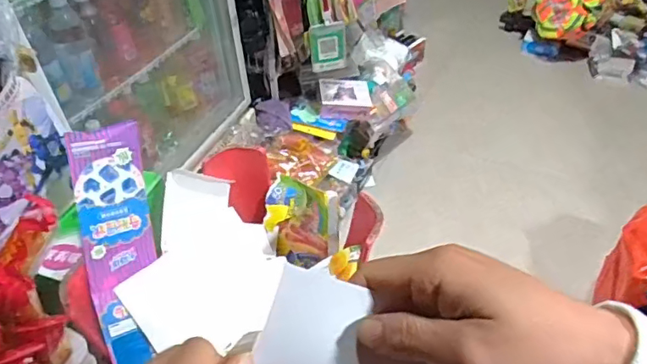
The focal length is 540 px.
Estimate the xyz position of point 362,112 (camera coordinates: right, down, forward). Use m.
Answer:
(0.110, -0.196, 1.514)

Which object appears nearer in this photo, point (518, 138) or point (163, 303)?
point (163, 303)

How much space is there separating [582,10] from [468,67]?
0.452 m

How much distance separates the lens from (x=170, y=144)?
147.1 centimetres

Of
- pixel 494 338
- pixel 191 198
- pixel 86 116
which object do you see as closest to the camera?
pixel 494 338

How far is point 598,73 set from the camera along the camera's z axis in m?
1.978

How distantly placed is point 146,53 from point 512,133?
1.106 metres

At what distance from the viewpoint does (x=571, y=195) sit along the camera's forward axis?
156.3cm

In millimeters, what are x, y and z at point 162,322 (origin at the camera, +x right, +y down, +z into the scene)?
(-221, 192, 740)

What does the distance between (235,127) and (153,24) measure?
1.208 feet

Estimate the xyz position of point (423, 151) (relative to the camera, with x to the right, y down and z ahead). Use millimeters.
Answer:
(326, -98, 1768)

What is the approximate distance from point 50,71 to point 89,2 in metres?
0.155

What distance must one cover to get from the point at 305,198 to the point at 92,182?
0.998 feet

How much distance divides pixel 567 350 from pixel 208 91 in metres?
1.324

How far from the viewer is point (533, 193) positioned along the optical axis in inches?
63.24

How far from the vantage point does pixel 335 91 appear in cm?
152.1

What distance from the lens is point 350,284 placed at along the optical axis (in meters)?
0.279

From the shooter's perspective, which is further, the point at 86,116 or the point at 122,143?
the point at 86,116

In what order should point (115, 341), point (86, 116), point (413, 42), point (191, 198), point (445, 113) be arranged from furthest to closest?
1. point (413, 42)
2. point (445, 113)
3. point (86, 116)
4. point (191, 198)
5. point (115, 341)

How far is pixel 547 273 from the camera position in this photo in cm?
151.8

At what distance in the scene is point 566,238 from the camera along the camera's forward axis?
152.8cm

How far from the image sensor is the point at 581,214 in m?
1.529

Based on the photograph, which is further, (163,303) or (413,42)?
(413,42)
